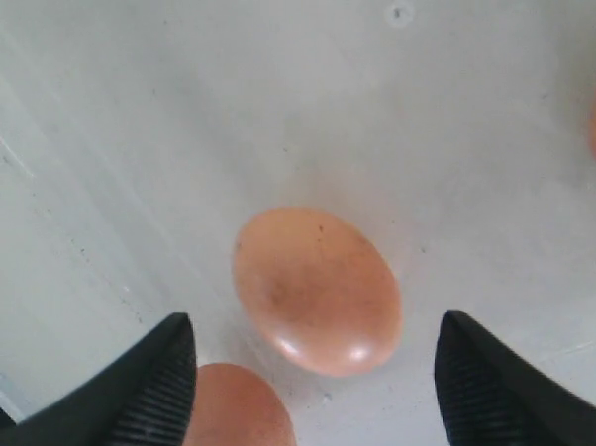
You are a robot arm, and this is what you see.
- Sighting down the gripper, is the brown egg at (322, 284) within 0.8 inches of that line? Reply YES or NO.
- YES
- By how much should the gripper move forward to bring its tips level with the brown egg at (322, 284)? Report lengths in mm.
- 15 millimeters
